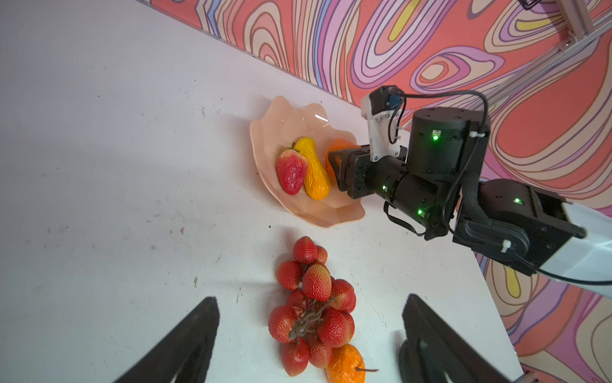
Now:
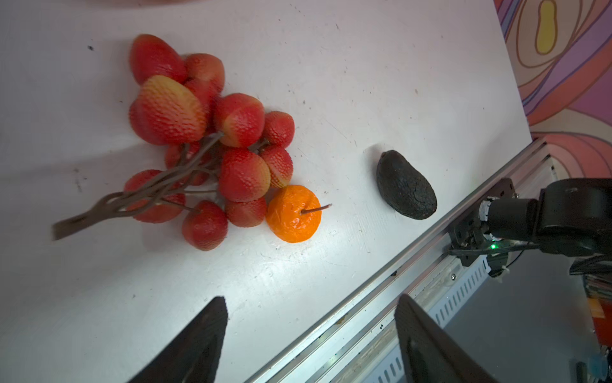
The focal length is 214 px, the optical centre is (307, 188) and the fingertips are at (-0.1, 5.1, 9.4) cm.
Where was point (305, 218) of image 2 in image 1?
[357, 375]
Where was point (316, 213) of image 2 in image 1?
[363, 373]
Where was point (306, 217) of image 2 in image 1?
[358, 374]
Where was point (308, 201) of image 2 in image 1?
[360, 361]
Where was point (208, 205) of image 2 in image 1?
[302, 340]
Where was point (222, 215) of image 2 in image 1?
[308, 351]
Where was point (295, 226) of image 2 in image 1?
[350, 379]
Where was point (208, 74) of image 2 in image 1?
[323, 259]
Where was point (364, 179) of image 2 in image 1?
[390, 358]
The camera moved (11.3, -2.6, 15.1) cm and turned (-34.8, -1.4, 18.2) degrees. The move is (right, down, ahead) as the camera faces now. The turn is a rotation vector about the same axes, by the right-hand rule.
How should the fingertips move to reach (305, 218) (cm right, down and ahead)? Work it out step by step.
In image 1: (357, 375)
Lens distortion: small
Corrected for the turn = (357, 375) rotated by (34.8, 1.4, -18.2) degrees = (376, 196)
Disparity in x = 376 - 305 = 71 px
Pixels from centre = 376 - 307 = 69 px
Depth = (focal length * move right - pixels from centre * move ahead) / disparity = (214 * 11.3 - 69 * 15.1) / 71 = (2418.2 - 1041.9) / 71 = 1376.3 / 71 = 19.4 cm
Right of the camera: about -0.1 cm
Down from the camera: about 2.5 cm
Offset = (right, down, depth) - fingertips = (-0.1, 2.5, 19.4) - (-0.1, 5.1, 9.4) = (0.0, -2.6, 10.0) cm
Between the fingers? no
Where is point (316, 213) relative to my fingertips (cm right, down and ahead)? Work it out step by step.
In image 1: (363, 373)
Lens distortion: small
Corrected for the turn = (363, 373) rotated by (34.8, 1.4, -18.2) degrees = (381, 193)
Disparity in x = 381 - 316 = 65 px
Pixels from centre = 381 - 307 = 74 px
Depth = (focal length * move right - pixels from centre * move ahead) / disparity = (214 * 11.3 - 74 * 15.1) / 65 = (2418.2 - 1117.4) / 65 = 1300.8 / 65 = 20.0 cm
Right of the camera = (x - centre x) * depth / focal length = (316 - 307) * 20.0 / 214 = 0.8 cm
Down from the camera = (y - centre y) * depth / focal length = (213 - 188) * 20.0 / 214 = 2.3 cm
Offset = (right, down, depth) - fingertips = (0.8, 2.3, 20.0) - (-0.1, 5.1, 9.4) = (0.9, -2.8, 10.6) cm
Between the fingers? no
